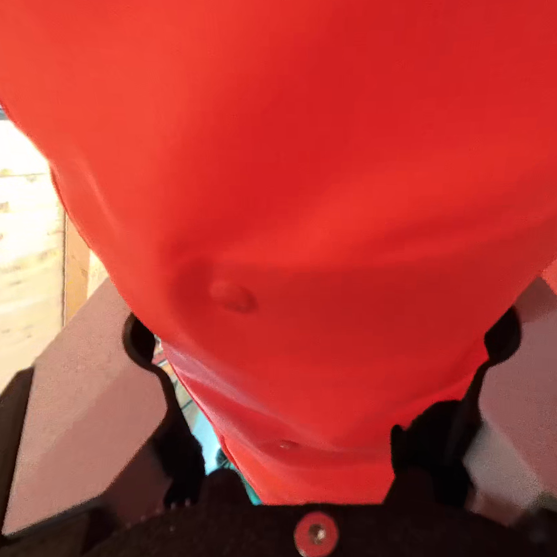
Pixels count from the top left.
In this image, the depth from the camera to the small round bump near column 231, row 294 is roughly 7.2 cm.
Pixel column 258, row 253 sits 6.5 cm from the camera.
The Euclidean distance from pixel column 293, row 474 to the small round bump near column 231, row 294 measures 8.7 cm.
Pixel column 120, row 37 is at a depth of 4.8 cm.
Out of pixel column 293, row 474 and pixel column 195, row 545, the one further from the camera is pixel column 293, row 474.
